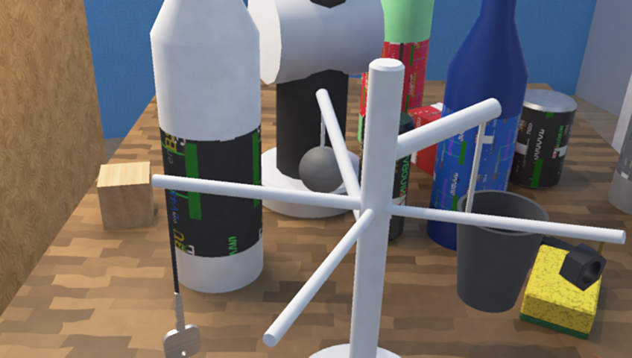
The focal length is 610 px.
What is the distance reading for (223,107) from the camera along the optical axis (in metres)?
0.48

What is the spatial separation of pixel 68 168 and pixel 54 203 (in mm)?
77

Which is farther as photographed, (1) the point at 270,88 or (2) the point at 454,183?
(1) the point at 270,88

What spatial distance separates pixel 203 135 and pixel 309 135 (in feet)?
0.64

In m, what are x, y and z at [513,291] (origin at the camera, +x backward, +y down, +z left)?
(-0.448, 0.083, -0.146)

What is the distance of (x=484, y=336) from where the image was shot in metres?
0.52

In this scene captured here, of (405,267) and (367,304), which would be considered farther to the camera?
(405,267)

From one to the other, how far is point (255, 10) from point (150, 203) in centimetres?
23.4

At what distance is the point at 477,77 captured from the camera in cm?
55.3

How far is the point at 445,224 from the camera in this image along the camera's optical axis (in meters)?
0.63

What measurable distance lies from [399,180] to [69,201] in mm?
672

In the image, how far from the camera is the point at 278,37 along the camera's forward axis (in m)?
0.59

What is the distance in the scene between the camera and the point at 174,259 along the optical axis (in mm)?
404

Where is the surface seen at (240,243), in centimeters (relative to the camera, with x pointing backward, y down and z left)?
(-55.0, 5.9, 6.9)

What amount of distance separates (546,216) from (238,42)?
26.4 cm

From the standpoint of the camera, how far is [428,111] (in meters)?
0.80

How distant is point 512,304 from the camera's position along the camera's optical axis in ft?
1.51

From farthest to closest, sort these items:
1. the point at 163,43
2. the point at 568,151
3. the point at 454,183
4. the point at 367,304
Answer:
the point at 568,151 > the point at 454,183 > the point at 163,43 > the point at 367,304

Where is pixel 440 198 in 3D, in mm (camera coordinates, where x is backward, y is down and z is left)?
(-627, 20, -129)

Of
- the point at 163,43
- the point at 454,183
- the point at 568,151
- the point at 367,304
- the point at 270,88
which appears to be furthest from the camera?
the point at 270,88

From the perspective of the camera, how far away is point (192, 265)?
554 mm

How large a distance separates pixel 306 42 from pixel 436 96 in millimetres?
515
